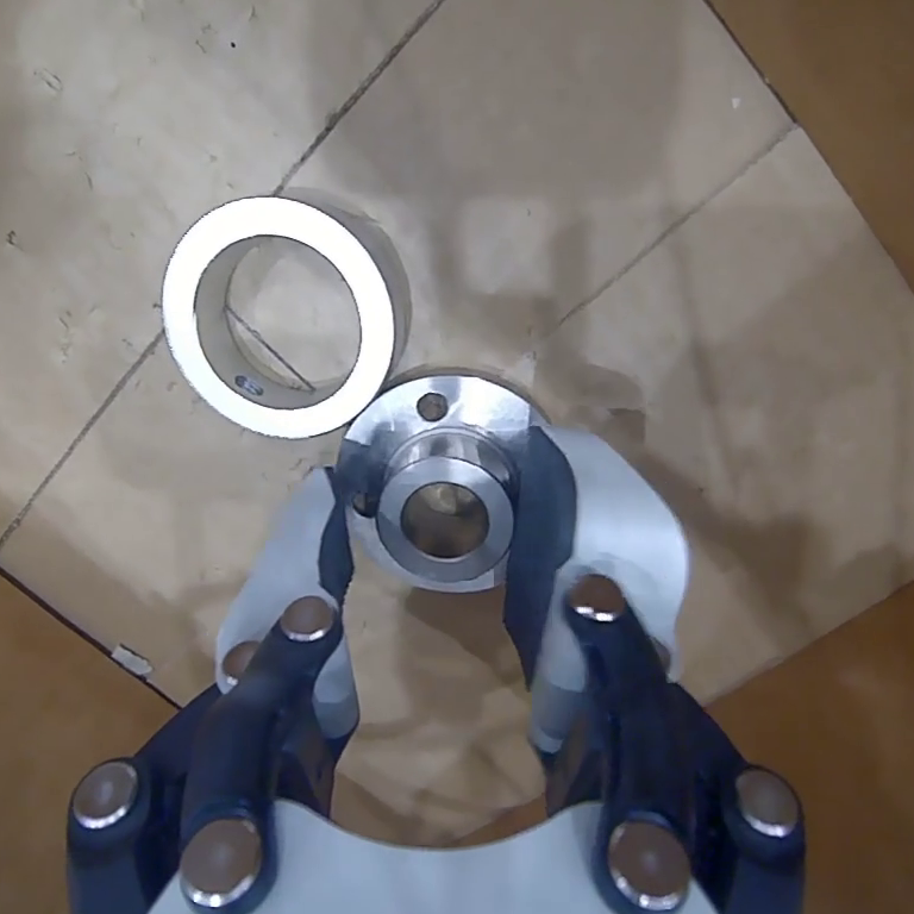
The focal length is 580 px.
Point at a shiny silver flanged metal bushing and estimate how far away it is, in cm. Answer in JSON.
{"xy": [430, 464], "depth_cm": 11.3}
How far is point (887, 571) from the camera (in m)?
0.152
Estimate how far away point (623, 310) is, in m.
0.133
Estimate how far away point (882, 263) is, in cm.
12.2
